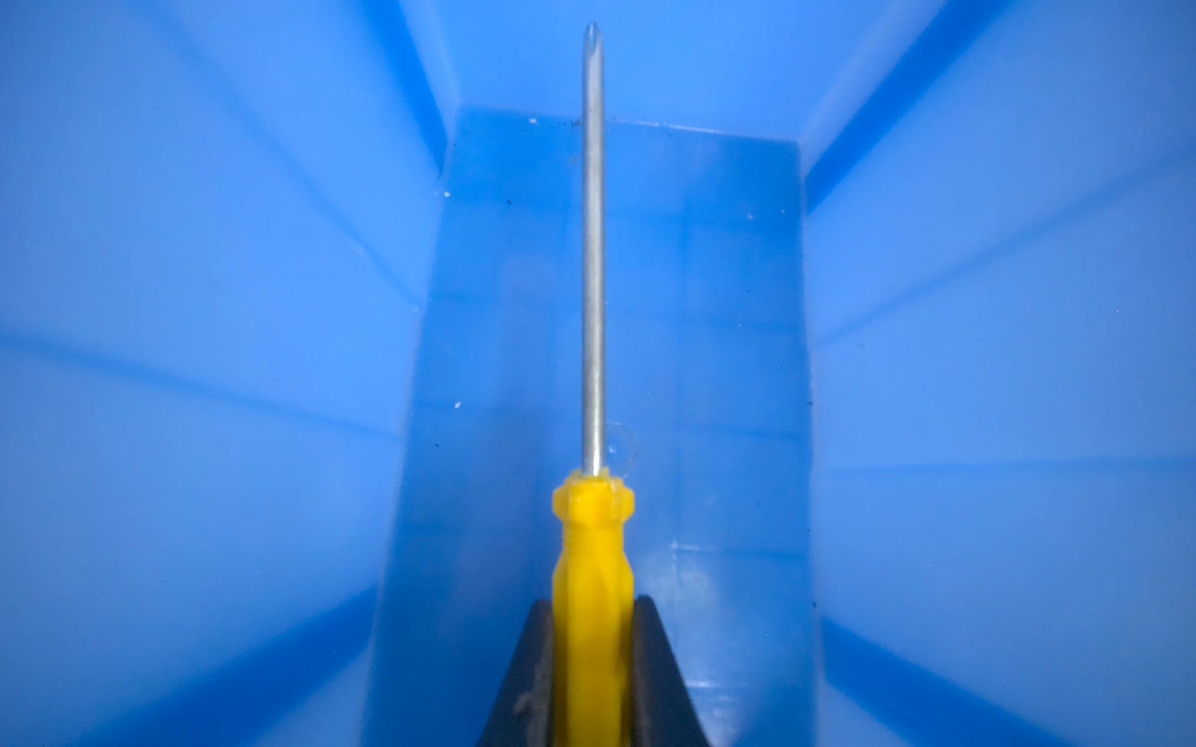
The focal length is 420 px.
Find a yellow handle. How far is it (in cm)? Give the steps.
Location: (592, 502)
Endpoints: (553, 607), (632, 607)
Apparent size = 632 - 553 = 79 px
Real size: about 1.6 cm
Distance from the camera = focal length * real size / apparent size = 420 * 1.6 / 79 = 8.5 cm
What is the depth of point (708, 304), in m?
0.140
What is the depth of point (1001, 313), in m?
0.078
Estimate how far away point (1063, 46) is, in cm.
7.1
